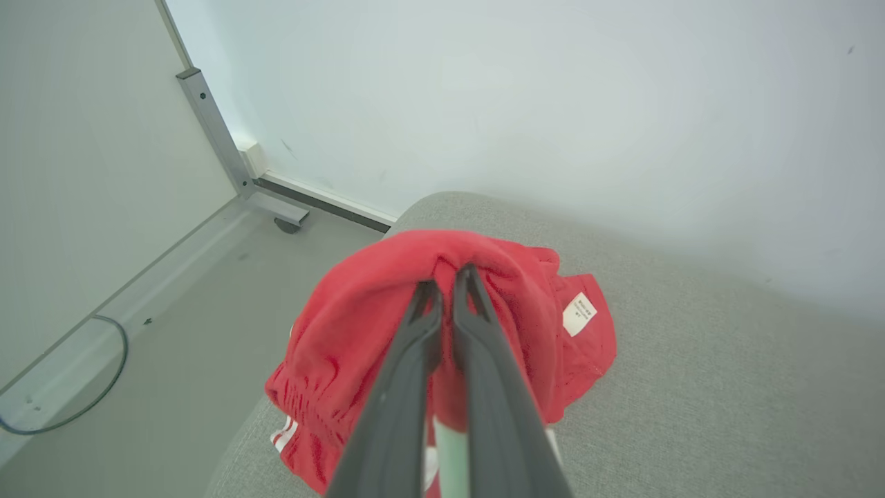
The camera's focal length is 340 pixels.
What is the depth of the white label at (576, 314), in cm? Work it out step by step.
Actual size ~ 3.3 cm
Endpoints: (565, 328), (589, 301)
Size in the image = sqrt((589 - 565)**2 + (328 - 301)**2) = 36 px
Distance = focal length * actual size / size in the image = 340 * 3.3 / 36 = 31.2 cm
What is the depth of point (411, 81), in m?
0.586
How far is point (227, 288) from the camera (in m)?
0.850
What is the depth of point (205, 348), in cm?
74.3
